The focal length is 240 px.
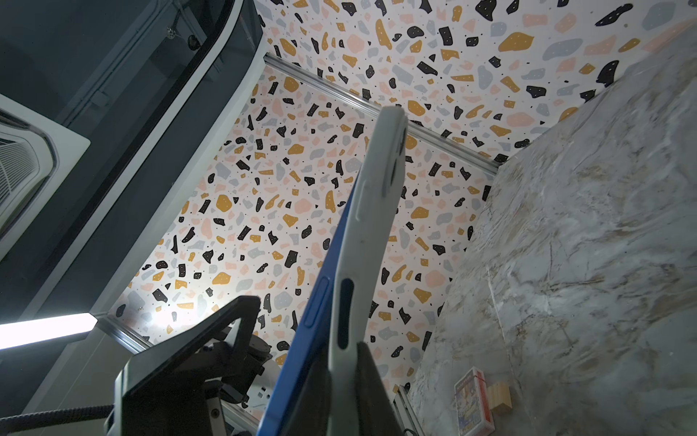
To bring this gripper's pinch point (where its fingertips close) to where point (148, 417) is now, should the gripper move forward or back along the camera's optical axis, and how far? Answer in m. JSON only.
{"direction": "forward", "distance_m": 0.040}

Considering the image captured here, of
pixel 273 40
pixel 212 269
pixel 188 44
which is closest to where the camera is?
pixel 212 269

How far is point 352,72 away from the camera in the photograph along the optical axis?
815 millimetres

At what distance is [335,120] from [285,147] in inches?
8.28

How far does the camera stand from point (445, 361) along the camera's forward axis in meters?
0.551

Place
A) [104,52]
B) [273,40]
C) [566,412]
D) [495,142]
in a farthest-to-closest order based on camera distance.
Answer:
[104,52], [273,40], [495,142], [566,412]

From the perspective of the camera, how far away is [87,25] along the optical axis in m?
1.543

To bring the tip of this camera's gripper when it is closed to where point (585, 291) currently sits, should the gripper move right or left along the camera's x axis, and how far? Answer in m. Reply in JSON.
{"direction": "right", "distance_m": 0.308}

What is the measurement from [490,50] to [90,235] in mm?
2411

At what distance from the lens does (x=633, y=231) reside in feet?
0.944

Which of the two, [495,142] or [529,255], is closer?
[529,255]

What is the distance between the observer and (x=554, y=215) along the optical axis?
1.417ft

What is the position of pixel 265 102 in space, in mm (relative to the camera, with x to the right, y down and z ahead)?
(-301, -412, 951)

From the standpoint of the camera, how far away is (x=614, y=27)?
1.366ft

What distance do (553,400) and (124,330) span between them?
1053 millimetres

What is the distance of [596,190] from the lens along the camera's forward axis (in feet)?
1.206

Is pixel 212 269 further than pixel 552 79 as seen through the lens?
Yes

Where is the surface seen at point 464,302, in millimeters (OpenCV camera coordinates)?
(296, 195, 597)

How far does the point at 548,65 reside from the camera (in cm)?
51.5

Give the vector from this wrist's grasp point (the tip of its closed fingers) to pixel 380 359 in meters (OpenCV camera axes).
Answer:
(0.113, 0.358, 0.653)

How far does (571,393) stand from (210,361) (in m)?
0.370

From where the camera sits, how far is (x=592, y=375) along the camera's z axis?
0.848ft

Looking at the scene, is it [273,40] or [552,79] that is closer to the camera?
[552,79]

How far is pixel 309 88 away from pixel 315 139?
196mm

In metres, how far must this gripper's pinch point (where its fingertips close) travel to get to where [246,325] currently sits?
0.081

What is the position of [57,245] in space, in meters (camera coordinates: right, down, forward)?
(-1.920, 0.185, 1.639)

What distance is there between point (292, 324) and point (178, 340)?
704 millimetres
